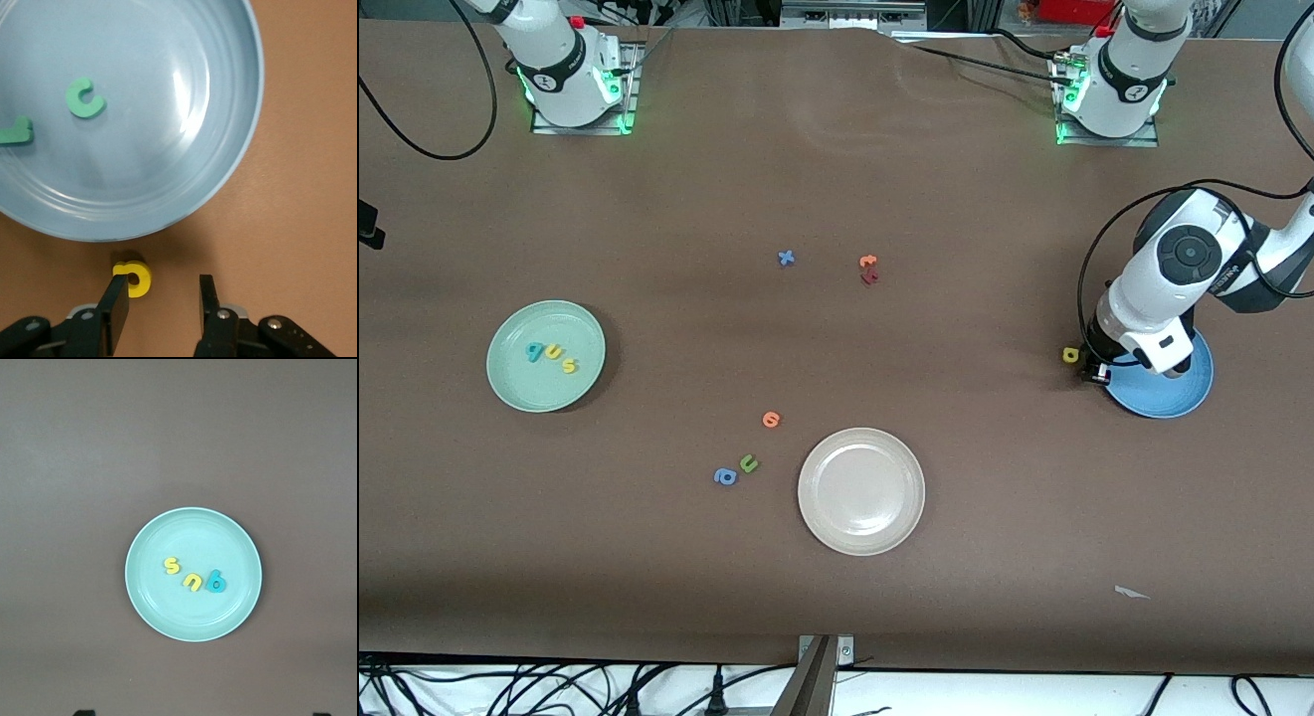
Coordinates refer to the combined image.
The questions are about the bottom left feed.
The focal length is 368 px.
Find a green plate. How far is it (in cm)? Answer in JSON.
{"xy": [149, 607], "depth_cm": 55.8}
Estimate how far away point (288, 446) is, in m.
0.522
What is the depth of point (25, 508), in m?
0.543
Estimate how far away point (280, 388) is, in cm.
50.7
